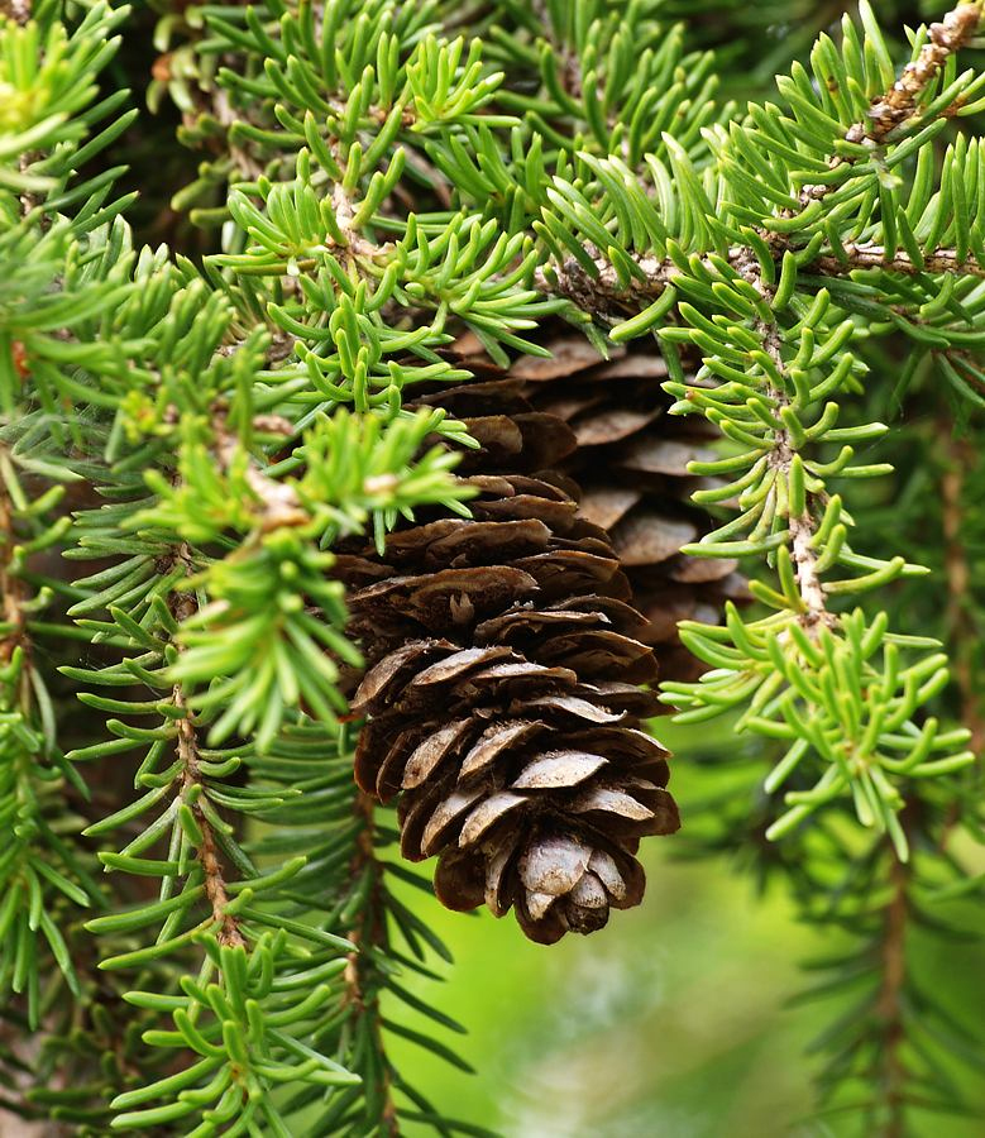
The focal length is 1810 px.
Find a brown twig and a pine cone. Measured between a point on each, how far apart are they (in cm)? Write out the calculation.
Brown twig: at (195, 788), depth ≈ 14.9 cm
Pine cone: at (512, 699), depth ≈ 15.6 cm
Gap across the image ≈ 2.7 cm
Depth gap = 15.6 - 14.9 = 0.7 cm
Total distance = √(gap across the image² + depth gap²) = √(2.7² + 0.7²) = 2.8 cm
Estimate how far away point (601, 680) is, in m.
0.160
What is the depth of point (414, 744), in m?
0.157
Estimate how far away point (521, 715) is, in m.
0.155
